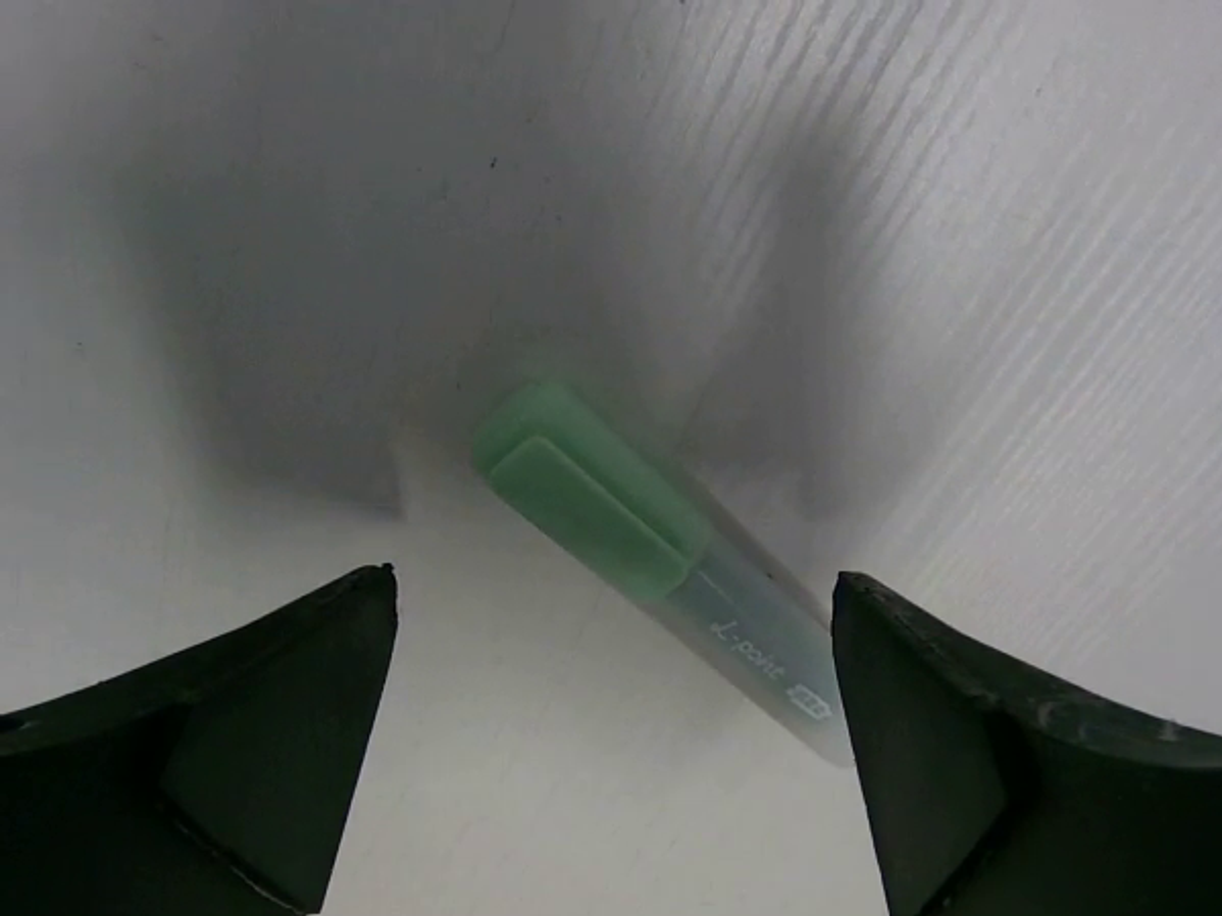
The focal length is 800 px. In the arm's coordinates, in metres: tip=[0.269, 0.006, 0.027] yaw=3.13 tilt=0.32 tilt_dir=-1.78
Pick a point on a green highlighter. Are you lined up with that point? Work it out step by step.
Green highlighter: pixel (545, 453)
Where the gripper would land: (608, 581)
Gap right in the picture ~ -0.010 m
Gap up in the picture ~ 0.027 m
Picture right, in the arm's axes = (cos(yaw), sin(yaw)) = (cos(3.13), sin(3.13)) = (-1.000, 0.012)
Picture up, in the arm's axes = (-sin(yaw), cos(yaw)) = (-0.012, -1.000)
Move = gap right * picture right + gap up * picture up = -0.010 * (-1.000, 0.012) + 0.027 * (-0.012, -1.000) = (0.010, -0.027) m
New position = tip + move = (0.269, 0.006) + (0.010, -0.027) = (0.279, -0.021) m
Length of the move = sqrt(0.010**2 + (-0.027)**2) = 0.029 m
Lined up (within 0.02 m)? 0.029 >= 0.02, so no
